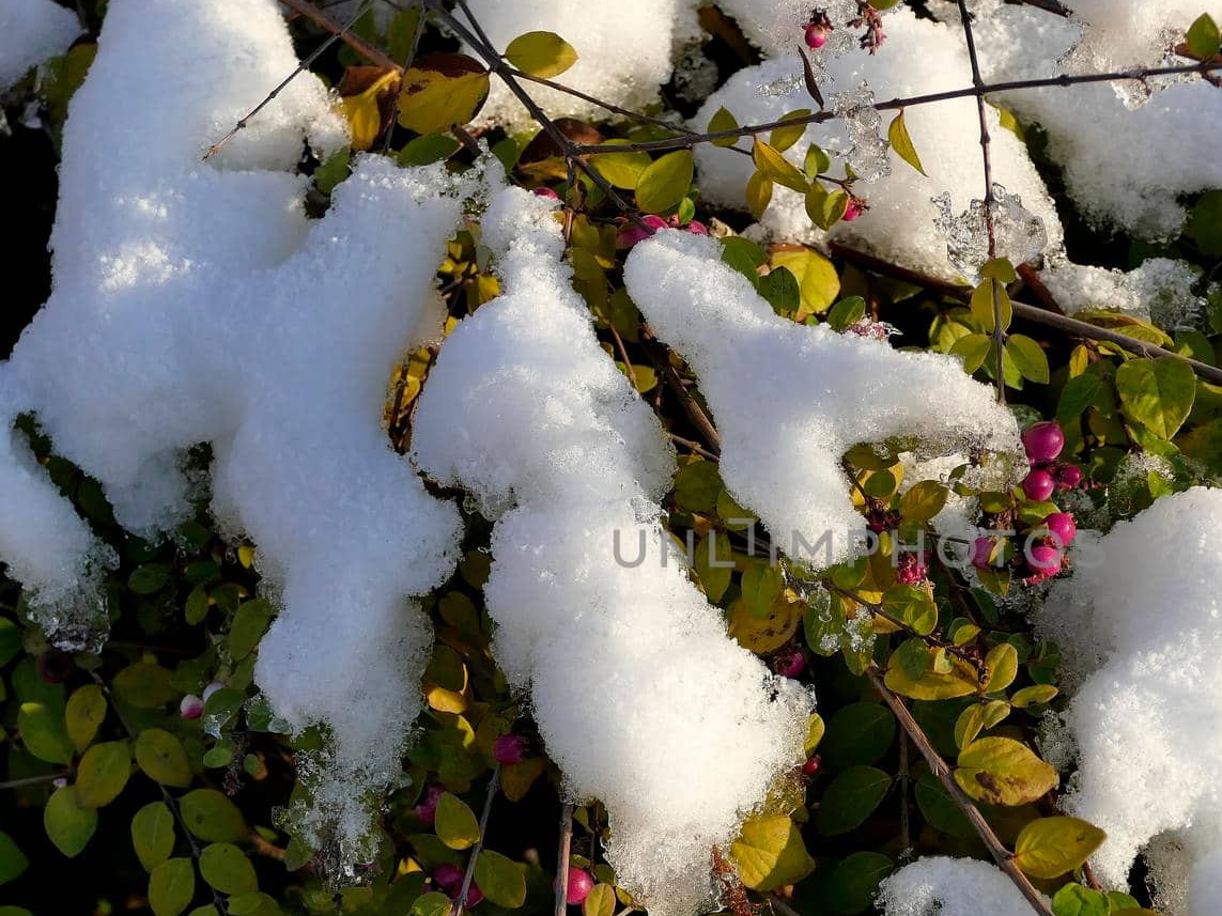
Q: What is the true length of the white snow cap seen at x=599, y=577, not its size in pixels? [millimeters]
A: 145 mm
